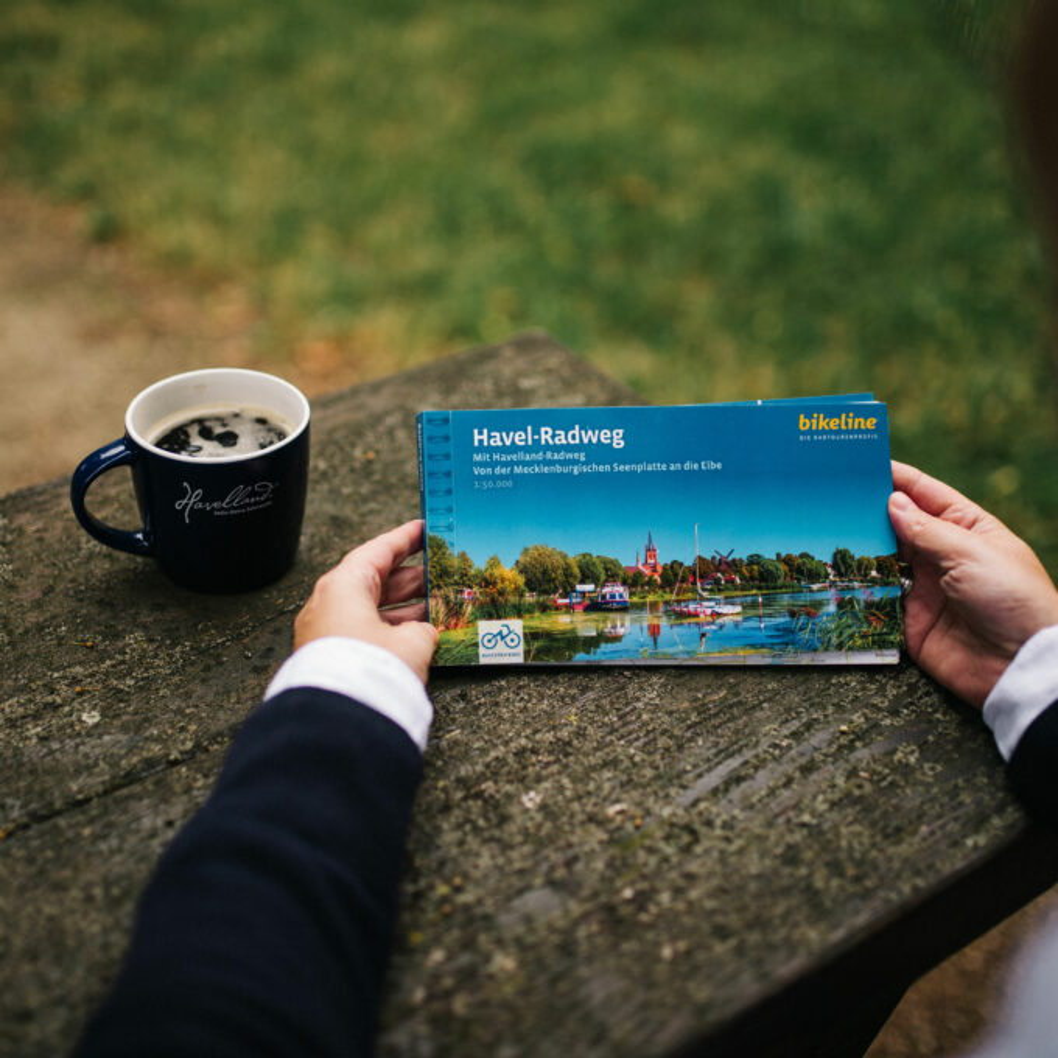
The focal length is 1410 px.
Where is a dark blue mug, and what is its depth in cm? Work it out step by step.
Position in the image: (210, 492)
Edges: (164, 567), (269, 377)
Apparent span = sqrt((269 - 164)^2 + (567 - 377)^2) = 217 px
Actual span ≈ 10.7 cm
Depth = focal length * actual span / apparent span = 1410 * 10.7 / 217 = 69.5 cm
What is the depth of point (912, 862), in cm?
59.9
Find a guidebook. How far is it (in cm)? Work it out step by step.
Position in the image: (660, 534)
Edges: (427, 529), (893, 539)
Apparent span = sqrt((893 - 427)^2 + (539 - 529)^2) = 466 px
Actual span ≈ 22.8 cm
Depth = focal length * actual span / apparent span = 1410 * 22.8 / 466 = 69.0 cm
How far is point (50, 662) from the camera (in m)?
0.69
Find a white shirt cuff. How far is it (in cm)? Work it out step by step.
Position in the image: (360, 680)
Edges: (291, 655), (433, 708)
Apparent span = sqrt((433 - 291)^2 + (708 - 655)^2) = 152 px
Actual span ≈ 6.6 cm
Depth = focal length * actual span / apparent span = 1410 * 6.6 / 152 = 61.2 cm
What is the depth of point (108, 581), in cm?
73.5
